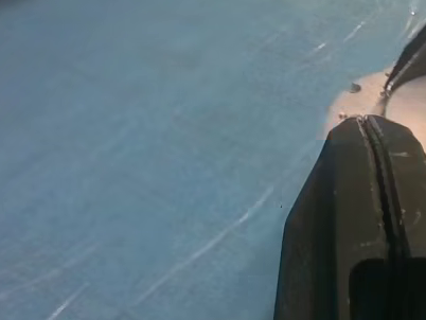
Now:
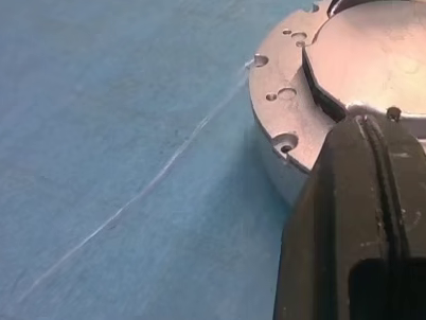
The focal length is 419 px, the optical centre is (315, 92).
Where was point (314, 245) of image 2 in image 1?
on the gripper
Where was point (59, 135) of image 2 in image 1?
[165, 155]
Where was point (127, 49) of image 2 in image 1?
[223, 82]
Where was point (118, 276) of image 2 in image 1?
[222, 293]
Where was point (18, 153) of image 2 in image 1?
[130, 167]
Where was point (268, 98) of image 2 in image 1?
hidden
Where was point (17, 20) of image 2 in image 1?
[124, 44]
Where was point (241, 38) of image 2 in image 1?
[326, 84]
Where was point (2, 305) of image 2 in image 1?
[123, 304]
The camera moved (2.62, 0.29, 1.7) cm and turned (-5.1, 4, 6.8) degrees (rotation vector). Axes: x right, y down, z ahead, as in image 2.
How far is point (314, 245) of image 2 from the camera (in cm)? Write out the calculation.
In image 1: it moves with the camera, so can't triangulate
Estimated depth ≈ 6.3 cm
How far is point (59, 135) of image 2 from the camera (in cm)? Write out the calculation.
In image 1: (165, 155)
Lens distortion: small
With the camera's turn undone = (165, 155) rotated by (5.1, -4, -6.8) degrees = (140, 138)
Shift in x = 140 − 59 = 81 px
Pixels from centre = 140 − 315 = -175 px
Depth = (focal length × move right − pixels from centre × move ahead) ÷ shift = (419 × 2.62 − (-175) × 1.7) ÷ 81 = (1097.78 − (-297.5)) ÷ 81 = 1395.28 ÷ 81 = 17.2 cm
